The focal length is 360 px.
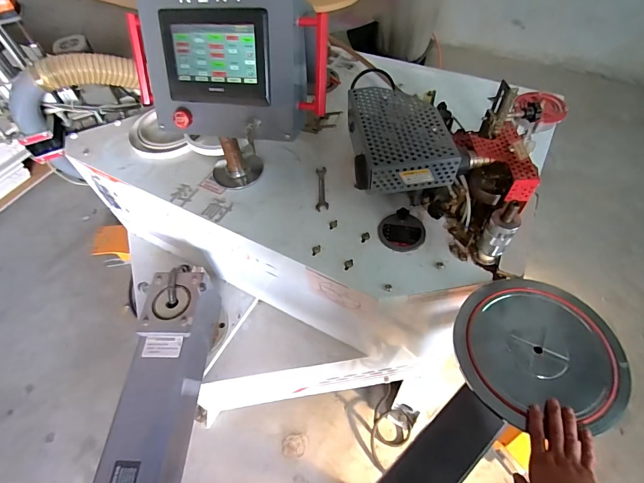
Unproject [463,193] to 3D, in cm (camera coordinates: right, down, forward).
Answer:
(29.7, -10.1, 76.5)

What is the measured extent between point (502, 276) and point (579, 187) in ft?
4.627

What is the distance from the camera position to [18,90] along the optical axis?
3.234ft

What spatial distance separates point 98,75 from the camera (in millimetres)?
1053

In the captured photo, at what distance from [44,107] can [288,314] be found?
3.155ft

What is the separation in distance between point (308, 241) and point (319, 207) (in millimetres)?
106

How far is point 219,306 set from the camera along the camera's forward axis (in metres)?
1.167

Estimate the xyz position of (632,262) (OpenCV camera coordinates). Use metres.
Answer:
(1.507, 0.100, 1.785)

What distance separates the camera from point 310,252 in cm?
84.0

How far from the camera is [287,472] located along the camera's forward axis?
1343 mm

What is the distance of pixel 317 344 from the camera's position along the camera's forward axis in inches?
43.26

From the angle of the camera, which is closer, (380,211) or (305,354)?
(380,211)

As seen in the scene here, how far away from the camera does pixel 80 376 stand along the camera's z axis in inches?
62.64

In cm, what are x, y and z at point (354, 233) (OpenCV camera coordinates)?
(7.7, -2.0, 86.6)

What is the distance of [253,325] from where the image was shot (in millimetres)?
1163

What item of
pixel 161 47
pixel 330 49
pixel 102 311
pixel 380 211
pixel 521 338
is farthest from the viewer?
pixel 102 311

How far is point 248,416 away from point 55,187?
1737mm

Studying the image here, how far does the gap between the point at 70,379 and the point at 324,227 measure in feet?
4.821

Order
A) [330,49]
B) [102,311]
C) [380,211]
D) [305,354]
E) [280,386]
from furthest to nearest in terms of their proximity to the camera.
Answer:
1. [102,311]
2. [280,386]
3. [330,49]
4. [305,354]
5. [380,211]

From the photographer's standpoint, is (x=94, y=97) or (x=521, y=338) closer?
(x=521, y=338)

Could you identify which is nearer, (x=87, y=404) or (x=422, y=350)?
(x=422, y=350)

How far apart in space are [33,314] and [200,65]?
1.723 metres

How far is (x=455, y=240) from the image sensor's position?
0.833 metres
